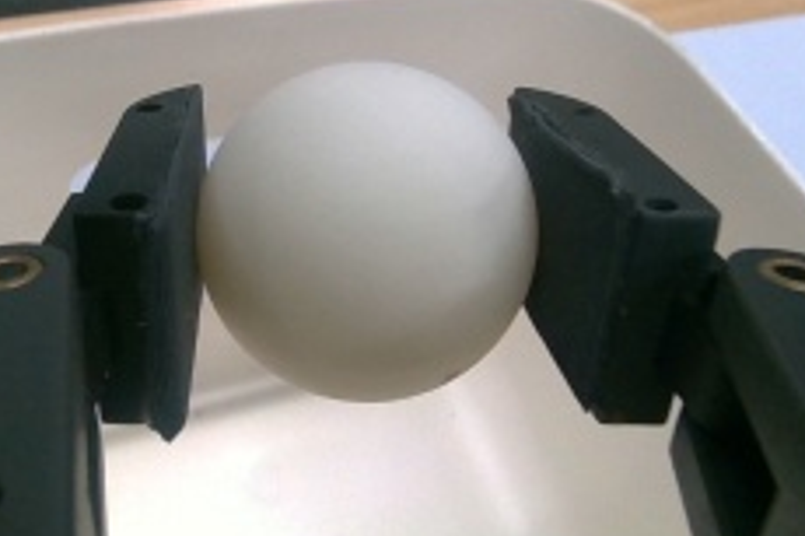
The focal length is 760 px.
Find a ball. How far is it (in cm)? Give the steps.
Position in the image: (365, 239)
Opposite edges: (367, 64), (367, 401)
Size in the image = 401 - 64 = 337 px
Physical size ≈ 4.6 cm
Depth = focal length · physical size / size in the image = 760 · 4.6 / 337 = 10.4 cm
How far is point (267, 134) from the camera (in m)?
0.103
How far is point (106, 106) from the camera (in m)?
0.166
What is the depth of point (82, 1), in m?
1.405
